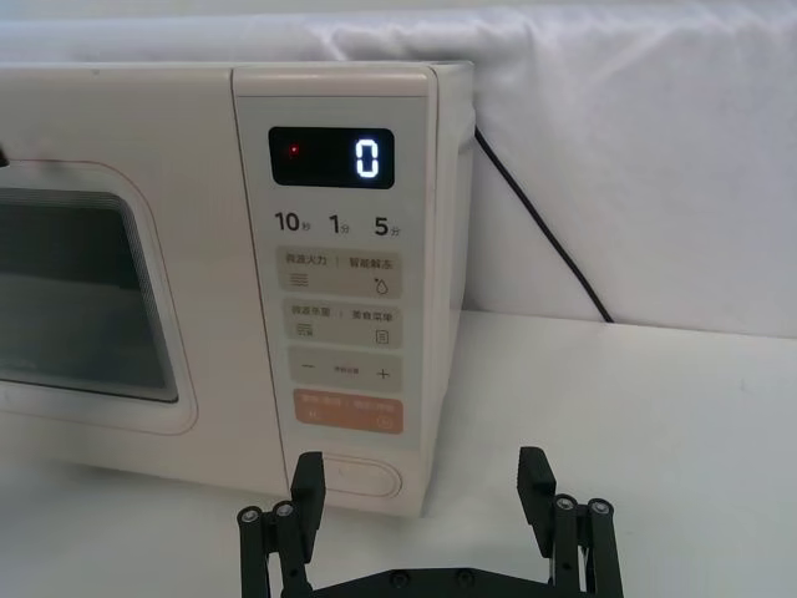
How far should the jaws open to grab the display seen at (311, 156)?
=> 23 mm
